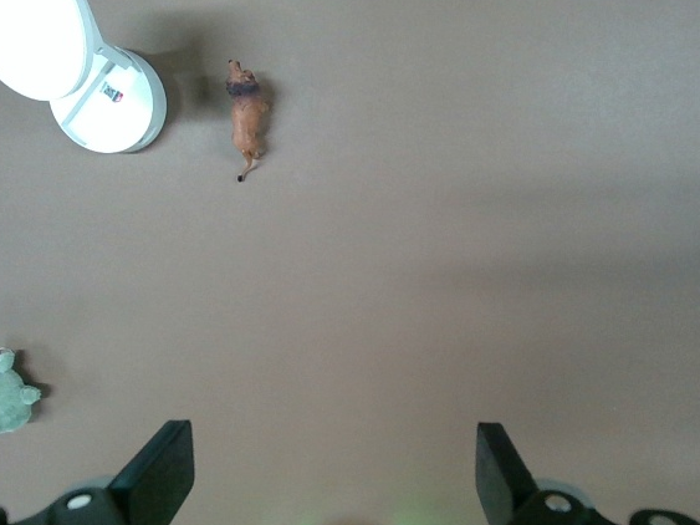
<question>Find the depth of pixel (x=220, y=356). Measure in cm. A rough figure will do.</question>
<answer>65 cm.</answer>
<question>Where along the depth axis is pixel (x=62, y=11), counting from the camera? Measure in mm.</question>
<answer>364 mm.</answer>
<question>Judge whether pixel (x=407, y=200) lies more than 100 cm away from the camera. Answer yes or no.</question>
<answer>No.</answer>
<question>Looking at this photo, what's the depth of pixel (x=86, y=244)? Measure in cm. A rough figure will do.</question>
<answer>62 cm.</answer>
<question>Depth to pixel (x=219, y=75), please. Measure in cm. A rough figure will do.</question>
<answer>56 cm.</answer>
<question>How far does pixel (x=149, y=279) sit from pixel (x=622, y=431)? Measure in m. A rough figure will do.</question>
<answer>0.67 m.</answer>
